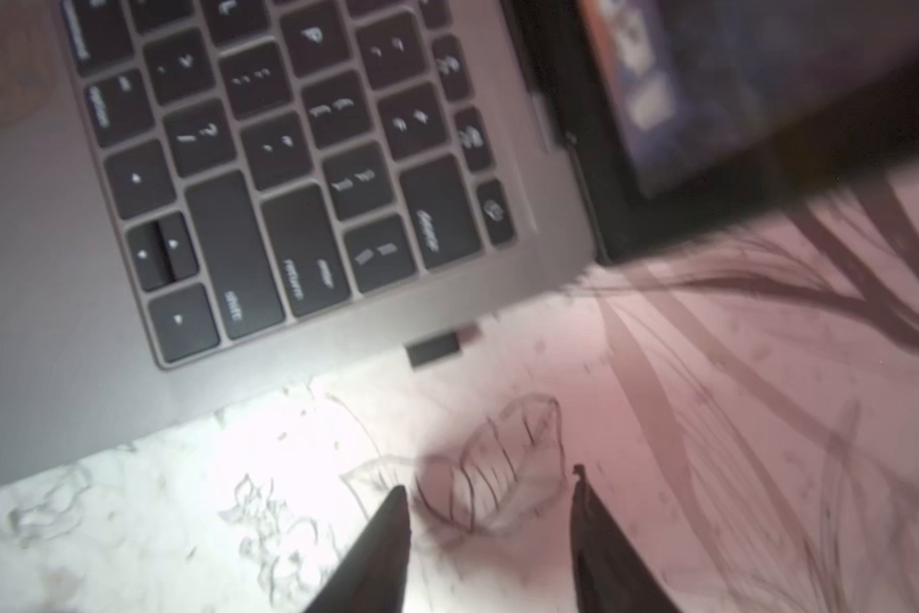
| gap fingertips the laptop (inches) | 4 |
